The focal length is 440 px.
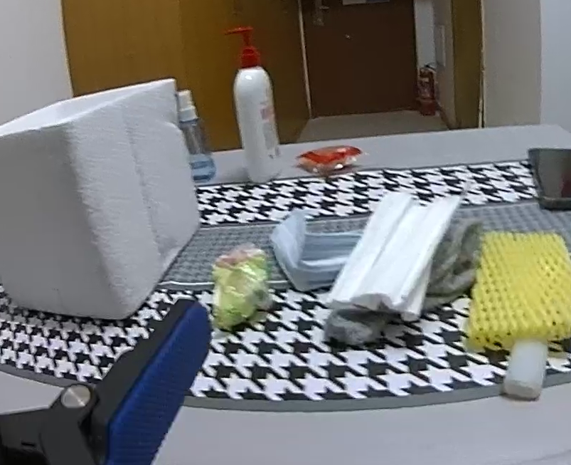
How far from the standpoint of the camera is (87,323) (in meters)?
0.34

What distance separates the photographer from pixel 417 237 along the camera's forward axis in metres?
0.29

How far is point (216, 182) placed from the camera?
59.7cm

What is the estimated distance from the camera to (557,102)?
121.3cm

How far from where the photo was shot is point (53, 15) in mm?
1463

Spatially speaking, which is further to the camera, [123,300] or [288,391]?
[123,300]

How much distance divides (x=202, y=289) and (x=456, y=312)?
20.6 centimetres

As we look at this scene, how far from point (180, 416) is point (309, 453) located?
8.3 centimetres

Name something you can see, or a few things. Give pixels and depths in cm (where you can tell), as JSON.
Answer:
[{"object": "green wrapped packet", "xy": [241, 288], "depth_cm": 30.8}, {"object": "red packet", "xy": [330, 159], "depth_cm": 54.8}, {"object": "small spray bottle", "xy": [195, 142]}, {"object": "grey cloth", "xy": [454, 255], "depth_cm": 28.3}, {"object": "white pump bottle", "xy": [257, 124], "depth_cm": 53.3}, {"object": "white foam box", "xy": [81, 202], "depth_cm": 30.0}]

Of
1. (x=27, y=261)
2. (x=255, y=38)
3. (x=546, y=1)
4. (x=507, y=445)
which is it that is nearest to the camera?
(x=507, y=445)

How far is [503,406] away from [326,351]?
0.12 m

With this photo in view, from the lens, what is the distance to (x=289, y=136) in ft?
10.49

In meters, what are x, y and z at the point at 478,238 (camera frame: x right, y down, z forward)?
(0.138, 0.007, 0.293)

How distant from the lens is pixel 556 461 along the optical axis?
160 millimetres

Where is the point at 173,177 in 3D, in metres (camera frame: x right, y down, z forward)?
(-0.112, -0.051, 0.421)

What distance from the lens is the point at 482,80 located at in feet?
6.45

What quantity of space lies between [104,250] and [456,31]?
9.232 ft

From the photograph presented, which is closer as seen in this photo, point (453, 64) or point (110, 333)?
point (110, 333)
